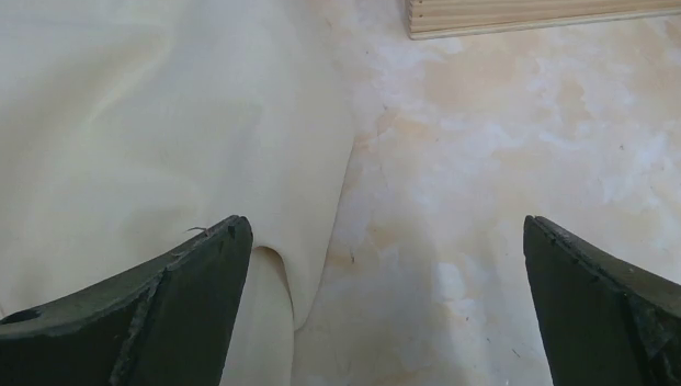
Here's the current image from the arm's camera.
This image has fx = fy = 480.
(1) Check which of the cream cloth at pixel 77,91 and pixel 635,292 is farther from the camera. Use a full sentence.
Solution: Comparing pixel 635,292 and the cream cloth at pixel 77,91, the more distant object is the cream cloth at pixel 77,91.
(2) Which is nearest the camera out of pixel 213,301 and pixel 667,229? Use a full sentence.
Solution: Out of pixel 213,301 and pixel 667,229, closest to the camera is pixel 213,301.
(3) How far is pixel 440,173 from where the picture was taken? Tell me briefly.
Solution: Measured from the camera, pixel 440,173 is 214 millimetres away.
(4) Between pixel 635,292 and the cream cloth at pixel 77,91, how far is it? Use a full sentence.
Solution: Measured in 3D, the distance from the cream cloth at pixel 77,91 to pixel 635,292 is 221 millimetres.
(5) What is the distance between pixel 12,330 and pixel 440,173, measured point to point? Use a full sentence.
Solution: A string stretched from pixel 12,330 to pixel 440,173 would measure 174 millimetres.
(6) Looking at this photo, what's the depth of pixel 12,330? Tell me briefly.
Solution: The z-distance from the camera to pixel 12,330 is 68 millimetres.
(7) Depth estimate for pixel 623,222, please. Tell me briefly.
Solution: From the lens, pixel 623,222 is about 196 millimetres away.
(8) how far between pixel 192,146 and pixel 213,301
Tell me briefly.
Solution: The straight-line distance between pixel 192,146 and pixel 213,301 is 91 millimetres.
